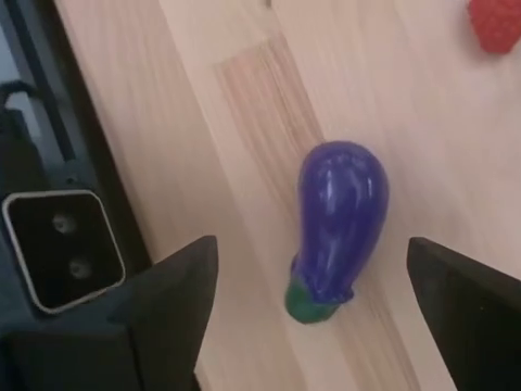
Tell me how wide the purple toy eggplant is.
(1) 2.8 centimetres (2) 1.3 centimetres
1
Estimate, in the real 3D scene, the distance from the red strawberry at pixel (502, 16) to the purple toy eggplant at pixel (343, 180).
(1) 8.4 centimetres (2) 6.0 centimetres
1
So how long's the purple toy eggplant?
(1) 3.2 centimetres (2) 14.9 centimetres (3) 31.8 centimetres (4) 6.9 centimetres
4
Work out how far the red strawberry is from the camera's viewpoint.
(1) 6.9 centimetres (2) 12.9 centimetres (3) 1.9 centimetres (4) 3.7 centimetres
2
